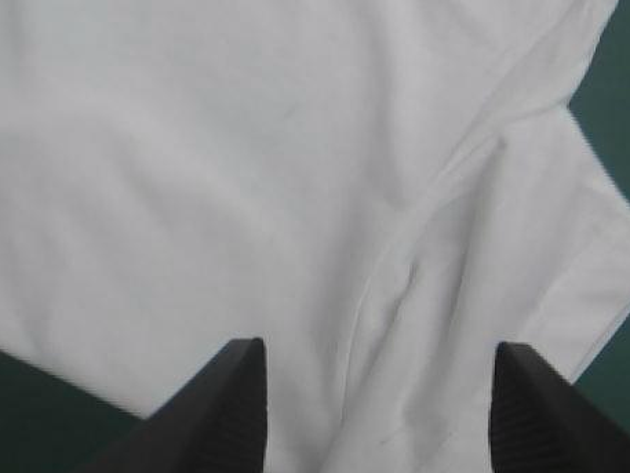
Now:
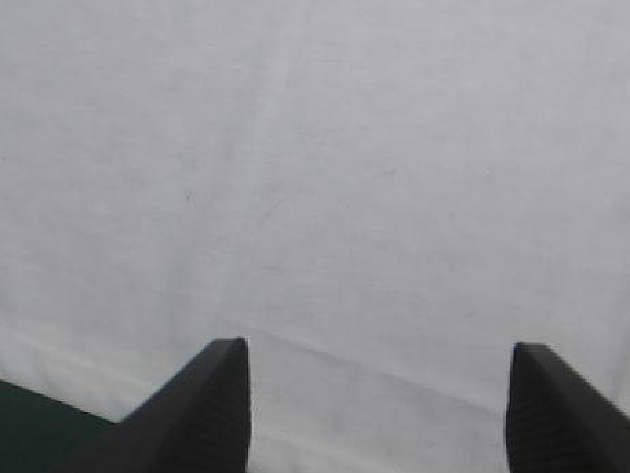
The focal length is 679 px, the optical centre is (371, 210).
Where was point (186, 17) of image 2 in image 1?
[137, 20]
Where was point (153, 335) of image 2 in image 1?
[88, 359]
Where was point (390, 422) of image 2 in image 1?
[335, 464]
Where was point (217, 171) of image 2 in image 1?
[164, 189]
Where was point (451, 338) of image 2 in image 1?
[403, 380]
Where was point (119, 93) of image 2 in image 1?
[61, 97]
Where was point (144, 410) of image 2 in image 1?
on the gripper
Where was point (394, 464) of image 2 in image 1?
out of view
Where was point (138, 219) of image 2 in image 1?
[77, 235]
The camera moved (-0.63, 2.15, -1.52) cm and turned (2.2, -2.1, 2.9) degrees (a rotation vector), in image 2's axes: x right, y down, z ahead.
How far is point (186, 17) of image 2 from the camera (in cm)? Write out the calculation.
In image 1: (137, 20)
Lens distortion: small
Without the rotation = (137, 20) rotated by (-2.2, 2.1, -2.9) degrees = (158, 61)
Parallax in y = 61 - 17 = 44 px
Pixels from centre = 61 - 210 = -149 px
Depth = (focal length * move down - pixels from centre * move ahead) / parallax = (679 * 2.15 - (-149) * (-1.52)) / 44 = (1459.85 - 226.48) / 44 = 1233.37 / 44 = 28.0 cm
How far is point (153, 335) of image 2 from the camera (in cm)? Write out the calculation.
In image 1: (88, 359)
Lens distortion: small
Without the rotation = (88, 359) rotated by (-2.2, 2.1, -2.9) degrees = (123, 398)
Parallax in y = 398 - 335 = 63 px
Pixels from centre = 398 - 210 = 188 px
Depth = (focal length * move down - pixels from centre * move ahead) / parallax = (679 * 2.15 - 188 * (-1.52)) / 63 = (1459.85 - (-285.76)) / 63 = 1745.61 / 63 = 27.7 cm
